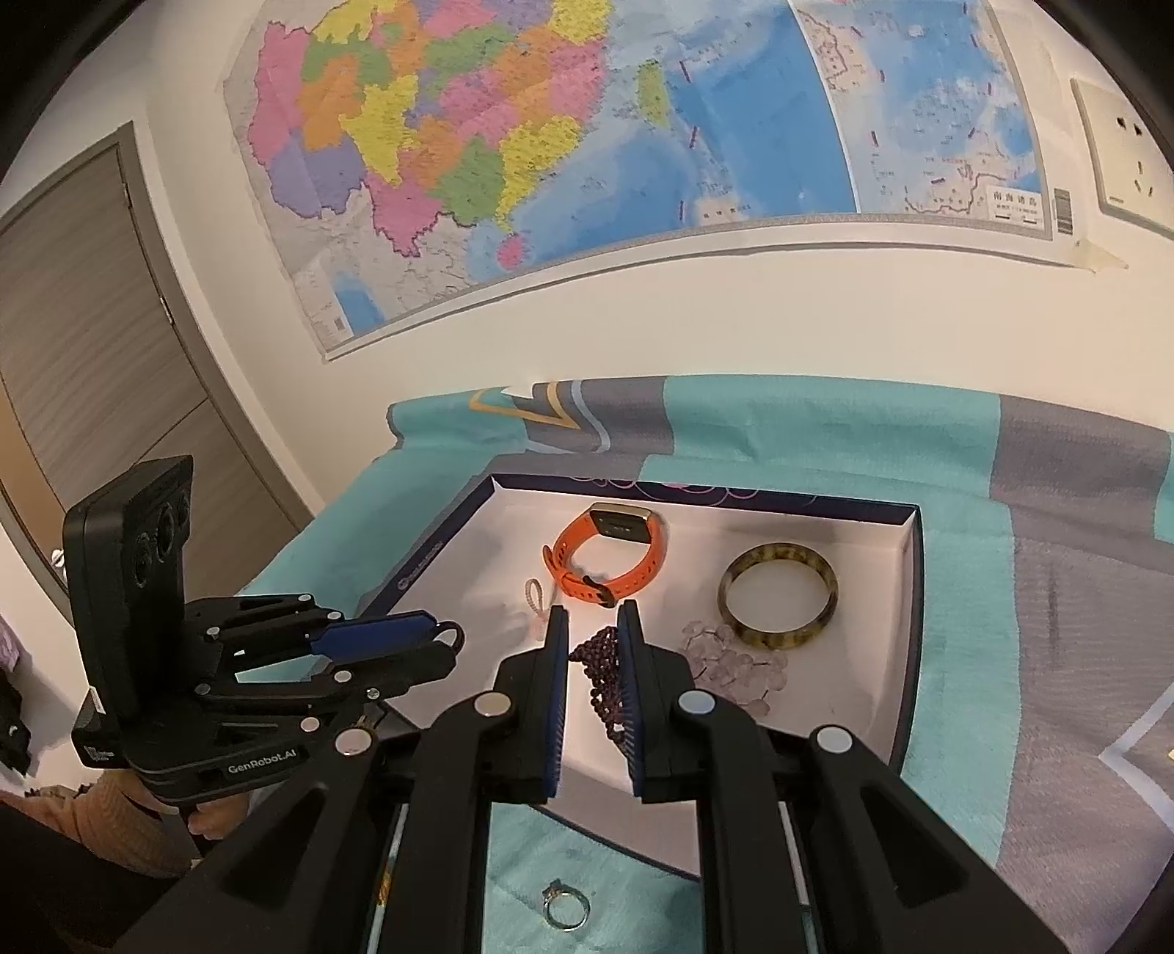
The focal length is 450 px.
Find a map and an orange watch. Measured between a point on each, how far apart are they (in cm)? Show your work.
Map: at (430, 150), depth ≈ 29.6 cm
Orange watch: at (617, 521), depth ≈ 27.3 cm
Gap in the image plane ≈ 37.2 cm
Depth gap = 29.6 − 27.3 = 2.3 cm
Straight-line distance = √(gap in the image plane² + depth gap²) = √(37.2² + 2.3²) = 37.3 cm
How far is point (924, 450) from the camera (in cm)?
23.8
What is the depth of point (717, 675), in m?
0.19
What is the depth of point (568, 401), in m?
0.40
